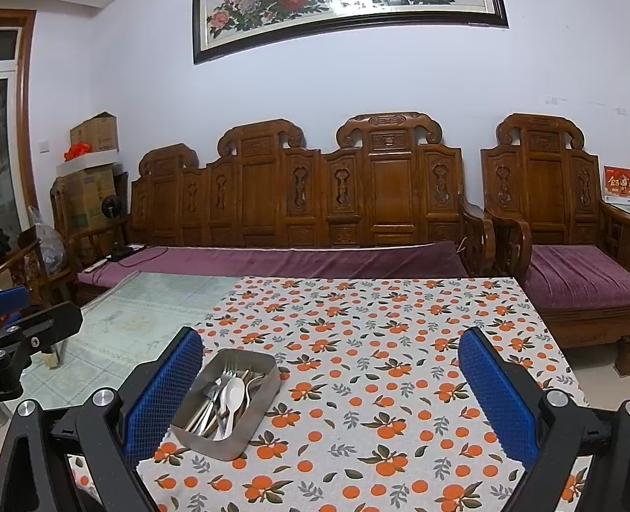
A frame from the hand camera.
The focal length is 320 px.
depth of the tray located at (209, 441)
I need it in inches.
14.3 inches from the camera.
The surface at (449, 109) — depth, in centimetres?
Somewhere near 132.8 centimetres.
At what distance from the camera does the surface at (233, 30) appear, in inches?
I'd estimate 57.7 inches.
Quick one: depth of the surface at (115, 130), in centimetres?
Close to 193.0 centimetres.
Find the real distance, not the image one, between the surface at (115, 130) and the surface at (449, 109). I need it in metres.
Just about 2.281 metres.
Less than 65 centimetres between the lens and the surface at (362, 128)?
no
